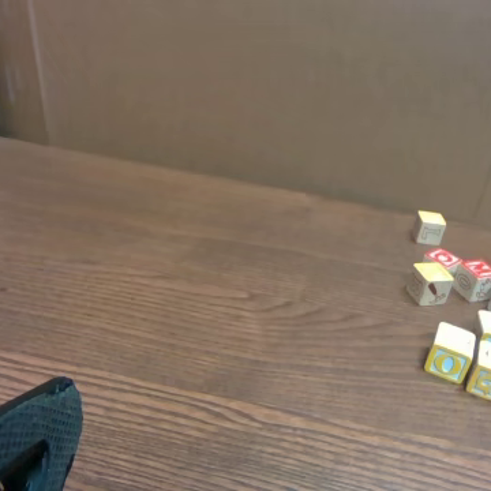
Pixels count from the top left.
[request] Estimate the physical length of the pale block at (449, 359) from the picture. (in meters)
[reply] 0.041 m
[request] What's the minimum gripper opening that fits around the pale block at (449, 359) (meters)?
[reply] 0.029 m
